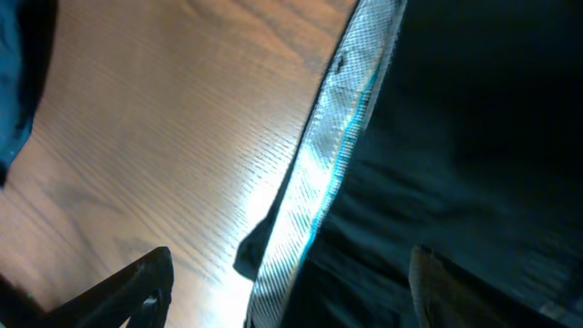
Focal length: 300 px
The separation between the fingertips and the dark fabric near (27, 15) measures 12.1 inches.
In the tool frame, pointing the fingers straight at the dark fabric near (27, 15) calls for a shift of 8.6 inches left and 3.2 inches up.
